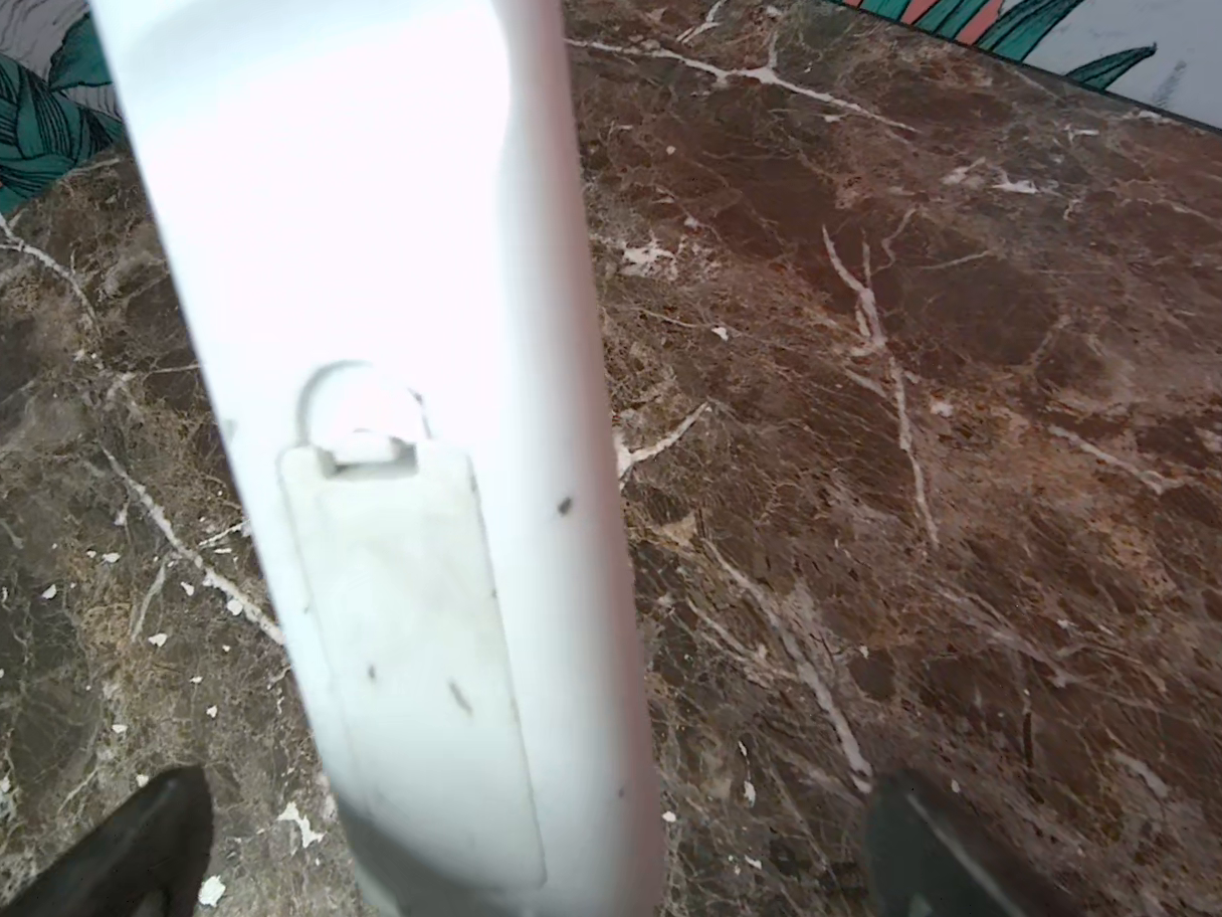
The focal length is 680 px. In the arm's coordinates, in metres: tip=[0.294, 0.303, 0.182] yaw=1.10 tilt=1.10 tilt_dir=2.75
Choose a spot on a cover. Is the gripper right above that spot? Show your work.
Cover: pixel (410, 630)
Going straight down, the gripper lands at: (524, 808)
Gap right in the picture ≈ -0.007 m
Gap up in the picture ≈ 0.011 m
Picture right, in the arm's axes = (cos(yaw), sin(yaw)) = (cos(1.10), sin(1.10)) = (0.454, 0.891)
Picture up, in the arm's axes = (-sin(yaw), cos(yaw)) = (-0.891, 0.454)
Move = gap right × picture right + gap up × picture up = -0.007 × (0.454, 0.891) + 0.011 × (-0.891, 0.454) = (-0.013, -0.001) m
Goal = tip + move = (0.294, 0.303) + (-0.013, -0.001) = (0.281, 0.302) m
Length of the move = √((-0.013)² + (-0.001)²) = 0.013 m
Lined up (within 0.02 m)? 0.013 < 0.02, so yes
